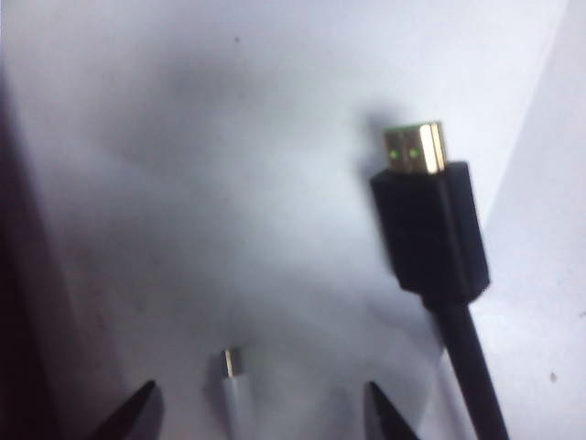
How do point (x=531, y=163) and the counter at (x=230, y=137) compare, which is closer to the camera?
The counter at (x=230, y=137) is in front.

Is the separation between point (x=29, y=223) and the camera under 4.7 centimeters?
no

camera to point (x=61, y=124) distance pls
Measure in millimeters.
Somewhere near 115 millimeters.

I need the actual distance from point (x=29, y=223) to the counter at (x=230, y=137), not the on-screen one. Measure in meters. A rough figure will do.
It comes to 0.06 meters.

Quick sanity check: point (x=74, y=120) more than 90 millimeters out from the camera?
yes

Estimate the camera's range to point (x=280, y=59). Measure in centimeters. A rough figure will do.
Around 11 centimeters.

